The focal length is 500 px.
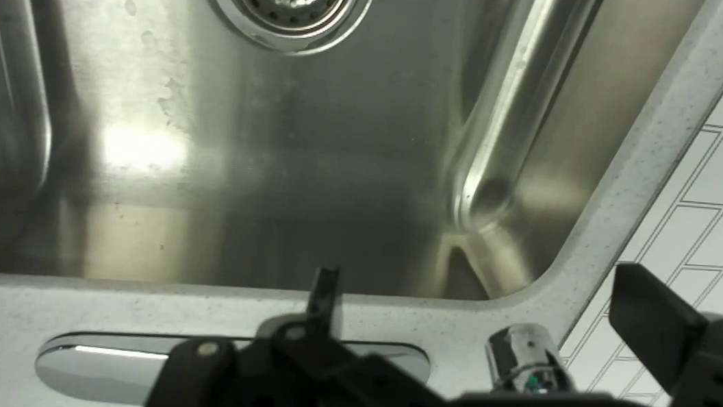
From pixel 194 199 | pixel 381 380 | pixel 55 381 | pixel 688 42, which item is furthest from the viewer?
pixel 194 199

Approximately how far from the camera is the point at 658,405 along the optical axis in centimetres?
44.2

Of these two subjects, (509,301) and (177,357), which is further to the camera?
(509,301)

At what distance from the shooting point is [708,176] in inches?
11.43

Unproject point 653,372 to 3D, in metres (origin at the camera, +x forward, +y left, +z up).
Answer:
(0.132, -0.079, -0.045)

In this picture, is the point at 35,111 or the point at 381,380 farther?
the point at 35,111

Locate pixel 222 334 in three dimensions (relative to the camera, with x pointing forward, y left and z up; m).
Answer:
(0.321, 0.088, -0.083)

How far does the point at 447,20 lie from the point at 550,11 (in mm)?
73

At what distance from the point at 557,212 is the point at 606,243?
4.5 centimetres

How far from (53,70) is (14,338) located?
18.0 centimetres

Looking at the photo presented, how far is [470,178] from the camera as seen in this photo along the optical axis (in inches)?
17.13

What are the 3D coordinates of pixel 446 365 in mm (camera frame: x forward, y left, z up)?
(370, -64, -121)

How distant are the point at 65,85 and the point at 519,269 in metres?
0.35

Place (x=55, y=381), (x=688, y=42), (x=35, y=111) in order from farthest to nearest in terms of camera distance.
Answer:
(x=35, y=111) → (x=55, y=381) → (x=688, y=42)

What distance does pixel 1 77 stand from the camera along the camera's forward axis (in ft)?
1.12

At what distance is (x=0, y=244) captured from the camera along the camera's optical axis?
31.6 cm

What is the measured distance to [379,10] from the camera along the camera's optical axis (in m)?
0.36

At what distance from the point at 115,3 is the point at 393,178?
240 mm

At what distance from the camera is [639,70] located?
11.22 inches

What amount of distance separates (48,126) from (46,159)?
2.4 centimetres

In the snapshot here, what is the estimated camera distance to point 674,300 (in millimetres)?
127

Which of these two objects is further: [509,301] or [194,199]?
[194,199]

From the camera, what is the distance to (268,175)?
0.42 m
